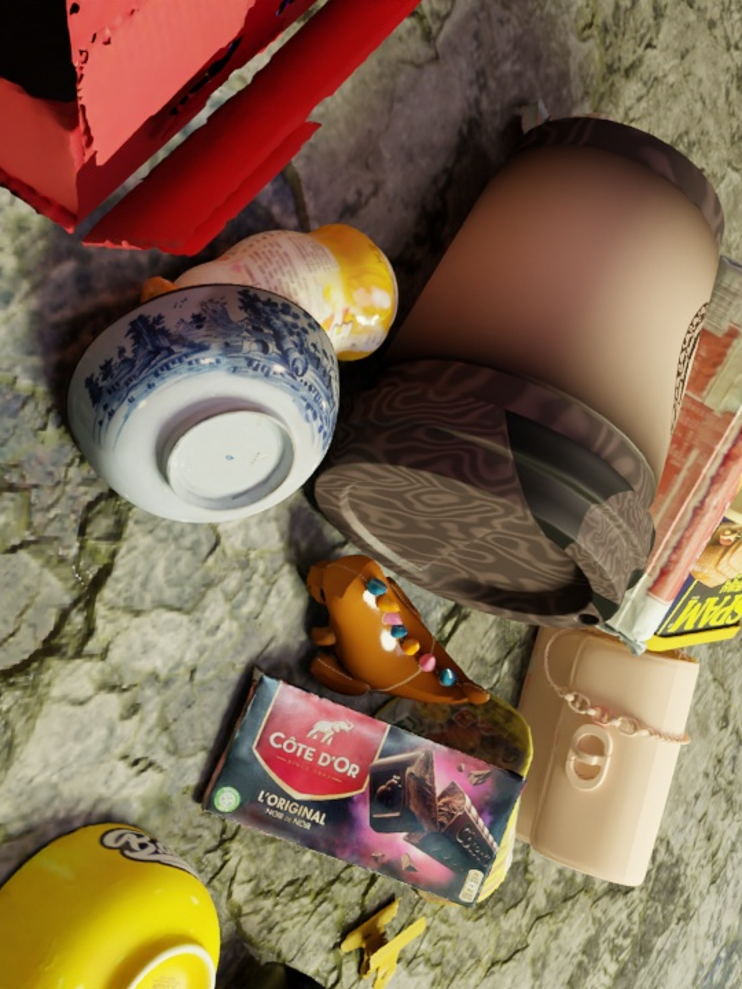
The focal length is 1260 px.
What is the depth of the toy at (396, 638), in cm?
65.1
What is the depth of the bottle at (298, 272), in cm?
55.3
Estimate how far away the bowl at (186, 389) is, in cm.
51.8
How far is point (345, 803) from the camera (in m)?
0.639
